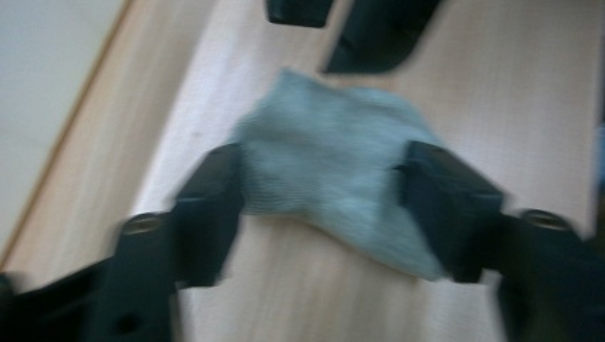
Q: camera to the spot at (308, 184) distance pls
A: 10.1 cm
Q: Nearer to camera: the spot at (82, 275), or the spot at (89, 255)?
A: the spot at (82, 275)
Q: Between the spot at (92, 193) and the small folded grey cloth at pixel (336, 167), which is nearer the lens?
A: the small folded grey cloth at pixel (336, 167)
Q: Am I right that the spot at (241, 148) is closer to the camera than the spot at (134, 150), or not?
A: yes
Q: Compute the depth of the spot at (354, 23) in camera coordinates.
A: 7.7 cm
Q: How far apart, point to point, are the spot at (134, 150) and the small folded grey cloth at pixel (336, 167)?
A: 9.3 cm
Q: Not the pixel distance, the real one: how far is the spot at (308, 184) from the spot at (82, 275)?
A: 6.3 cm
